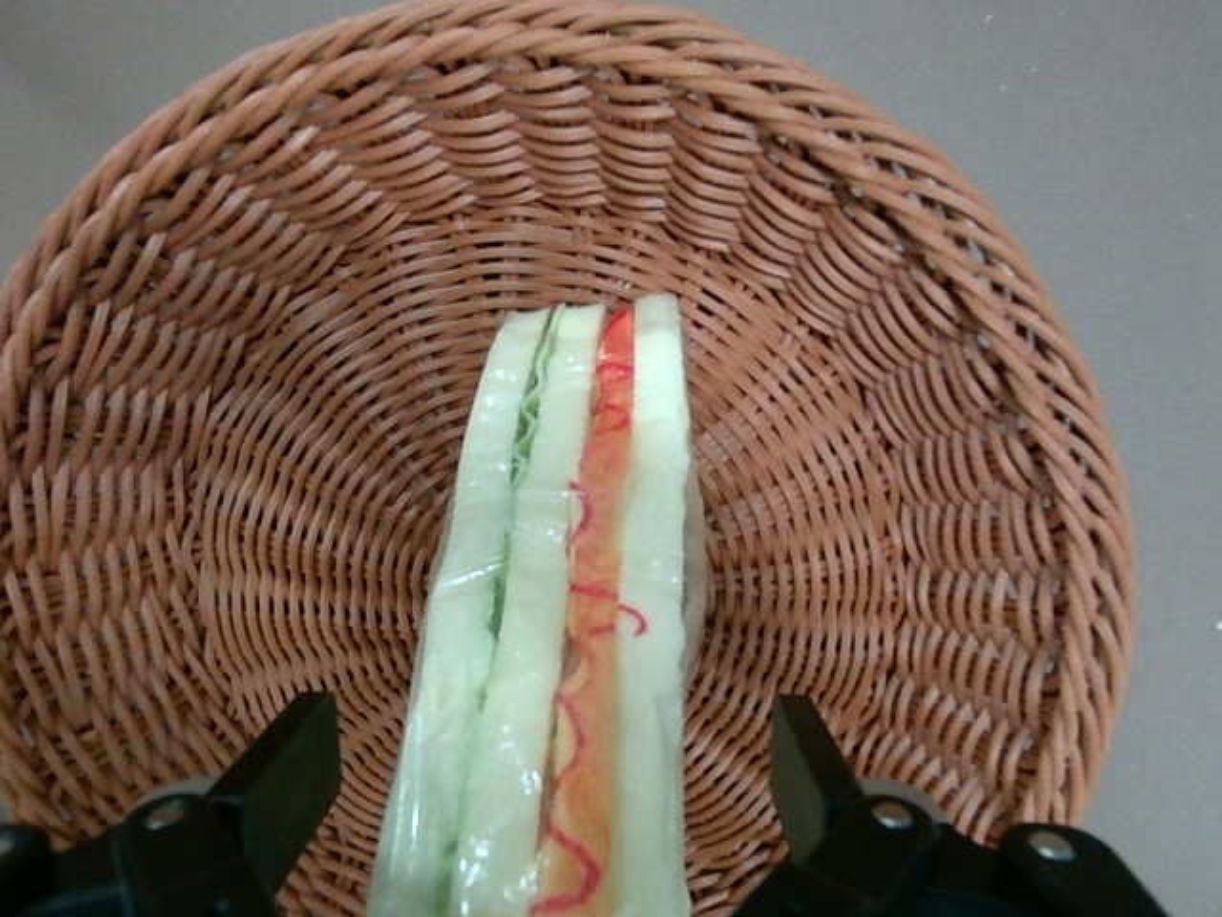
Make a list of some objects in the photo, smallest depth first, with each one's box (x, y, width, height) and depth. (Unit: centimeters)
1. wrapped sandwich: [369, 296, 336, 621]; 12.4 cm
2. brown wicker basket: [0, 0, 1132, 915]; 21.9 cm

